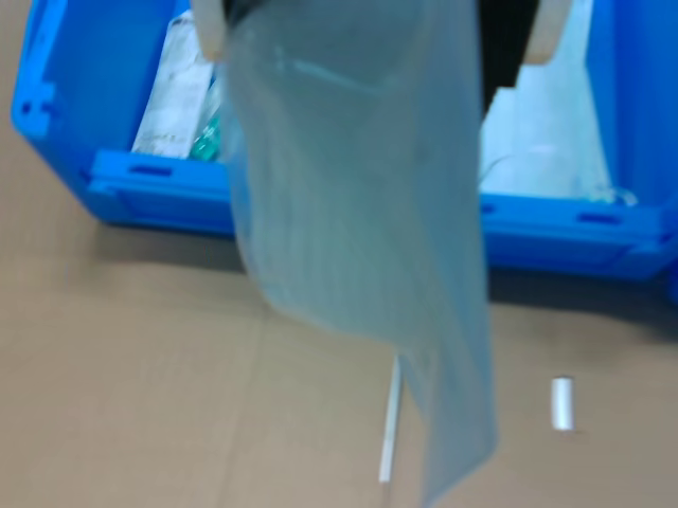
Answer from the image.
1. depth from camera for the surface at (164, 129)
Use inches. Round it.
14 in
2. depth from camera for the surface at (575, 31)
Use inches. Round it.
16 in
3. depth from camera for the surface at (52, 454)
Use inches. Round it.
12 in
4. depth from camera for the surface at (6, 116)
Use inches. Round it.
15 in
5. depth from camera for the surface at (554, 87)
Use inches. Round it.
15 in
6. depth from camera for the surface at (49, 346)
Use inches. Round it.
13 in
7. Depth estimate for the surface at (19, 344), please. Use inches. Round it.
13 in
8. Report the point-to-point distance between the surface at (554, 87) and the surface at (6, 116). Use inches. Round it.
13 in
